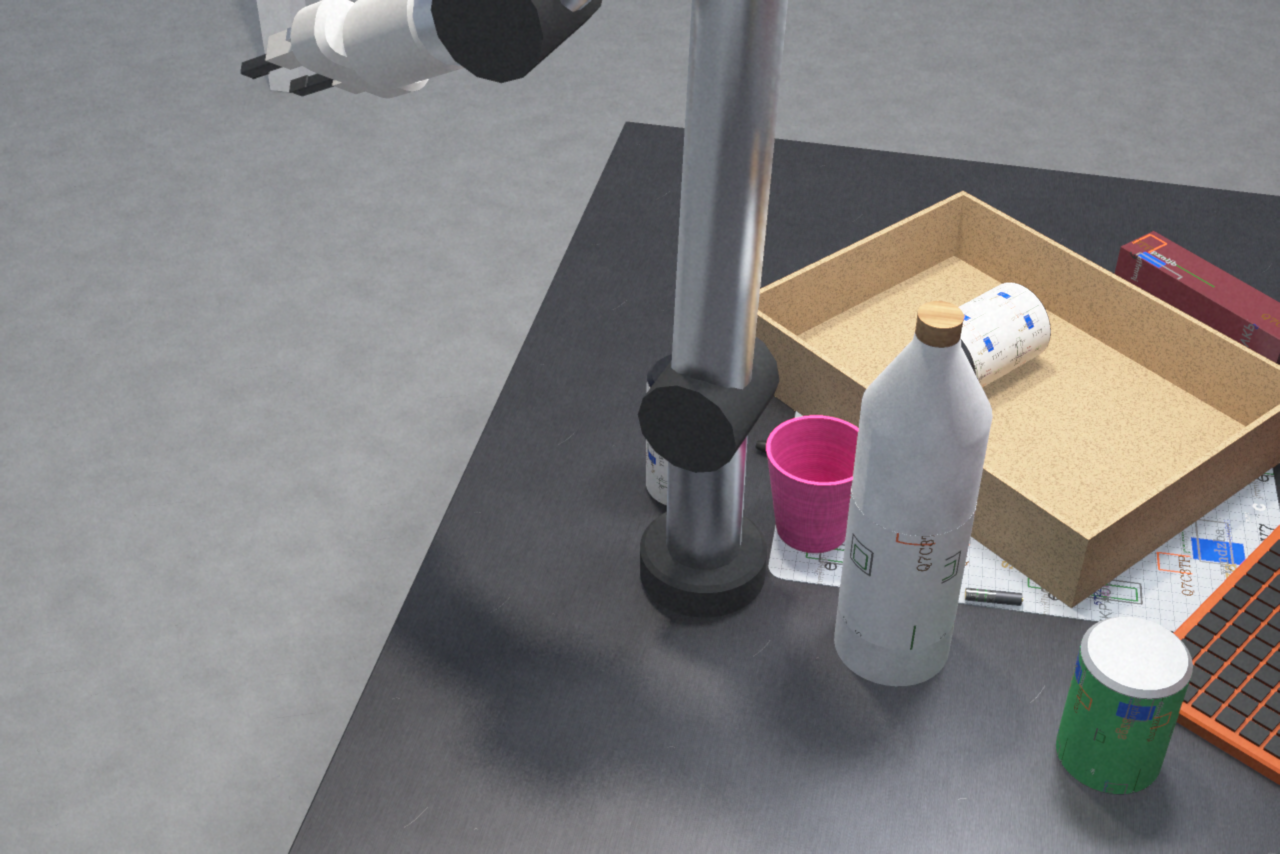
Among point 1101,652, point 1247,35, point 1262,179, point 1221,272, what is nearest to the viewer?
point 1101,652

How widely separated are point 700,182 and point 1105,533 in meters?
0.445

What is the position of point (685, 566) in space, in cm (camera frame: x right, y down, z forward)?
(3.5, 10.9, 126.9)

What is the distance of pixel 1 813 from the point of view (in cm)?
211.6

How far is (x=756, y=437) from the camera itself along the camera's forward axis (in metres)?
1.444

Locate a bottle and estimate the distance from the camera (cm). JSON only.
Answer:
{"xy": [912, 505], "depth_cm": 110.6}

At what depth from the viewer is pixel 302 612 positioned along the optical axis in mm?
2394

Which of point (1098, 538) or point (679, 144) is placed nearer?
point (1098, 538)

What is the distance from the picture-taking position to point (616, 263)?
1653 mm

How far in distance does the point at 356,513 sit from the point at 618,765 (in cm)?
146.3

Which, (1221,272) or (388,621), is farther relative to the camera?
(388,621)

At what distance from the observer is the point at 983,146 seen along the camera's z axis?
3442 mm

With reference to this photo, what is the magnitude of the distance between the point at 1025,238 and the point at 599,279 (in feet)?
1.370

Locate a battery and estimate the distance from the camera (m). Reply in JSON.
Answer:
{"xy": [993, 596], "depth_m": 1.280}

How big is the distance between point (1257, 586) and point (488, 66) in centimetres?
73.2

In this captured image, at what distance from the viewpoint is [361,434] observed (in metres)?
2.707

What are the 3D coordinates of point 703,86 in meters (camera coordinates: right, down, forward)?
(0.039, -0.210, 1.006)

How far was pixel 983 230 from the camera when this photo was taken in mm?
1612

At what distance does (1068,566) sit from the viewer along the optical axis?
1265 mm
